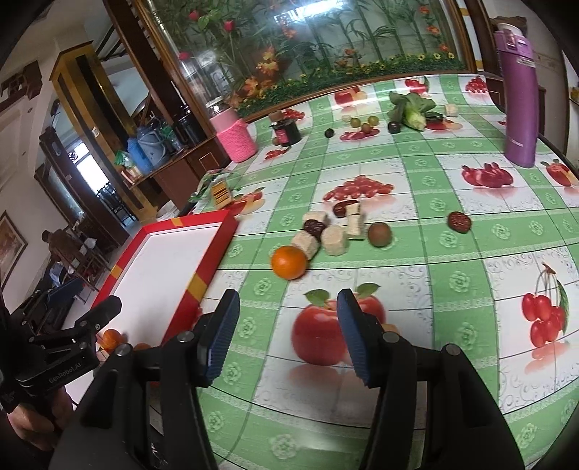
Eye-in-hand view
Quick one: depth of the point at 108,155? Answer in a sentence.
Along the camera's viewing axis, the point at 108,155 is 1485 mm out.
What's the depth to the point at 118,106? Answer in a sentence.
The range from the camera to the point at 118,106 is 1424 mm.
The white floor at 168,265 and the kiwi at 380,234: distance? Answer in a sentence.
The direct distance between the white floor at 168,265 and the kiwi at 380,234 works out to 312 mm.
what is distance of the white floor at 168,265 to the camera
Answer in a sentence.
The white floor at 168,265 lies at roughly 324 mm from the camera.
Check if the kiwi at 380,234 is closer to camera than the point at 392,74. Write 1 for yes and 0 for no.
1
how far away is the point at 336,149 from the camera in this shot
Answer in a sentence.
Relative to the camera, the point at 336,149 sits at a depth of 399 mm.
